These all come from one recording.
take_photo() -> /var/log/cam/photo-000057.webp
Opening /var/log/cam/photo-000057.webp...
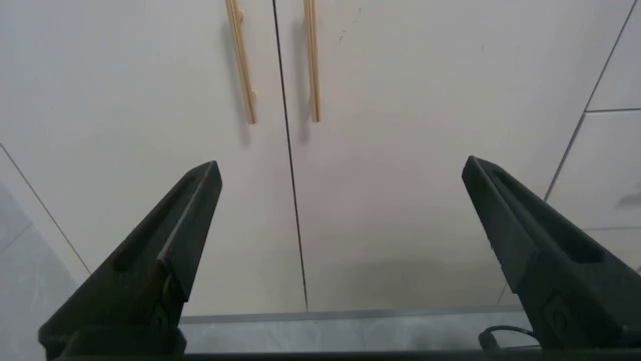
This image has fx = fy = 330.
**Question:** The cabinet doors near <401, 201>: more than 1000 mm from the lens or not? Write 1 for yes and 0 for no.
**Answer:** 0

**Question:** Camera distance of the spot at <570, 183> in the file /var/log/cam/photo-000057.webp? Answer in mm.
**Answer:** Around 503 mm.

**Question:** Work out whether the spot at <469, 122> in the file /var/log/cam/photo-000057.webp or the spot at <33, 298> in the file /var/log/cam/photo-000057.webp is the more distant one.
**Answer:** The spot at <33, 298> in the file /var/log/cam/photo-000057.webp.

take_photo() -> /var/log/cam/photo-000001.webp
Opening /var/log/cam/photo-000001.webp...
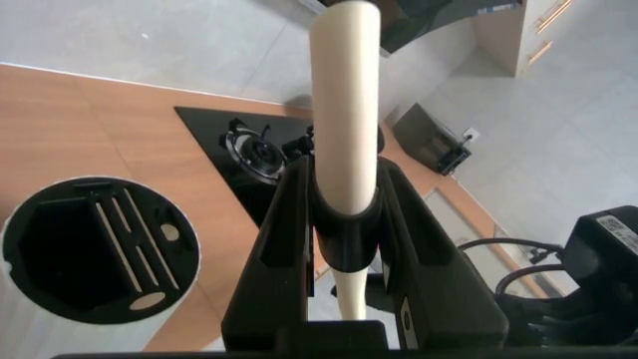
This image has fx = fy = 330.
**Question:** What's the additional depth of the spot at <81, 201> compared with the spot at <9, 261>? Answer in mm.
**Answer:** Around 54 mm.

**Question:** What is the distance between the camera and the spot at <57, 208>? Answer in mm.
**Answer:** Around 246 mm.

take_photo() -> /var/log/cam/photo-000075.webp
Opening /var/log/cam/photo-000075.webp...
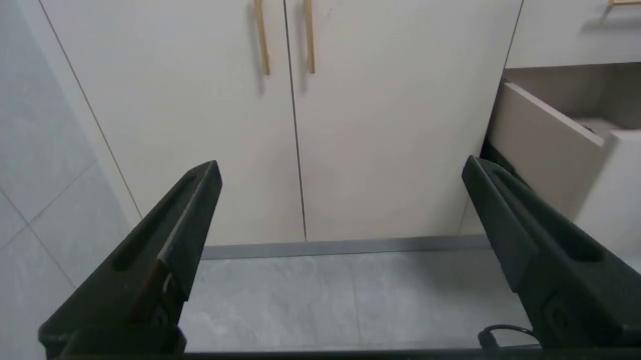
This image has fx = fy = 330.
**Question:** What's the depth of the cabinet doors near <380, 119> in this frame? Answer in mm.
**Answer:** Around 668 mm.

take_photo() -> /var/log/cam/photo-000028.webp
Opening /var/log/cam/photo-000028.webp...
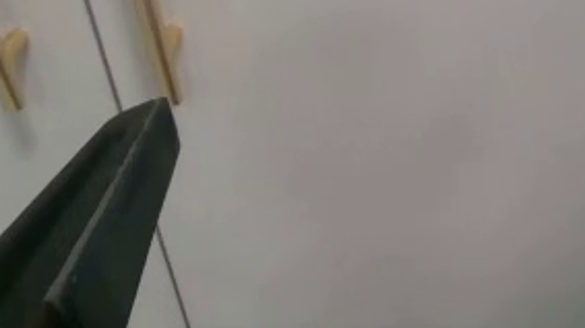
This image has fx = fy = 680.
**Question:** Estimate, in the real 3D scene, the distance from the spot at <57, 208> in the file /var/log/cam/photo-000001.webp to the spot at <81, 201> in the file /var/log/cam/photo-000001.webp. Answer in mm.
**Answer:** Around 16 mm.

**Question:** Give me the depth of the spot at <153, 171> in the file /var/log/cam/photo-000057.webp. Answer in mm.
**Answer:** Around 474 mm.

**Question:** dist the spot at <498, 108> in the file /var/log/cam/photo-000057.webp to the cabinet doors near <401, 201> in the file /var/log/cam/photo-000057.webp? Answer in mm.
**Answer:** Around 188 mm.

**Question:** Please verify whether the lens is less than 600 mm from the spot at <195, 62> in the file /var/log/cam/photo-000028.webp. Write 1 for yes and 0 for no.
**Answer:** 1

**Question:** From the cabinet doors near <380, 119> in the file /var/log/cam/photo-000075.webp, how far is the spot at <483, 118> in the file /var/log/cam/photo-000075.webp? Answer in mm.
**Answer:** Around 218 mm.

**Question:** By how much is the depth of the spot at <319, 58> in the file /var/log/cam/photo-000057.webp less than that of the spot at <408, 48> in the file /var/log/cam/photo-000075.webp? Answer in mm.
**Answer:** 205 mm.

